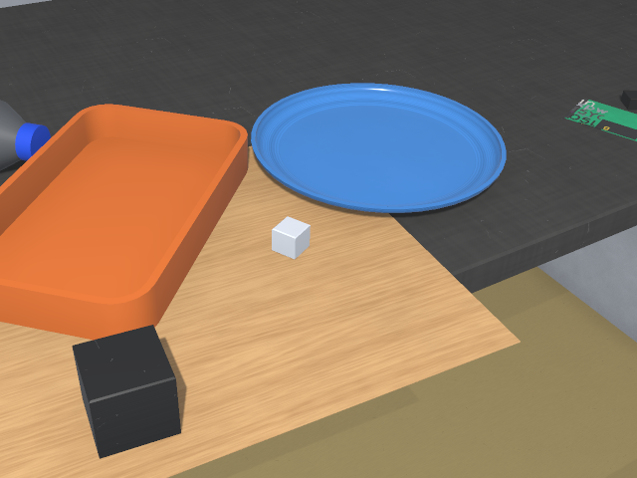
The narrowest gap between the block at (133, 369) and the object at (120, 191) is 1.5 inches.
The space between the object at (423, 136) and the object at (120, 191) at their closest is 0.2 inches.
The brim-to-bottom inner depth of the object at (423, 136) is 0.5 inches.
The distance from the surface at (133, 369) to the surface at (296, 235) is 7.1 inches.
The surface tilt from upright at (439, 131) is 90°.
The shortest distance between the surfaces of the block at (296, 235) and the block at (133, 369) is 5.6 inches.
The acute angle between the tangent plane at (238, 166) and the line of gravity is 0°.
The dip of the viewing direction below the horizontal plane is 36°.
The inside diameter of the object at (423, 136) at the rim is 8.3 inches.
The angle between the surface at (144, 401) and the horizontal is 90°.
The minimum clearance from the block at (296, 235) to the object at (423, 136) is 1.5 inches.
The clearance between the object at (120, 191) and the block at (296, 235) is 1.9 inches.
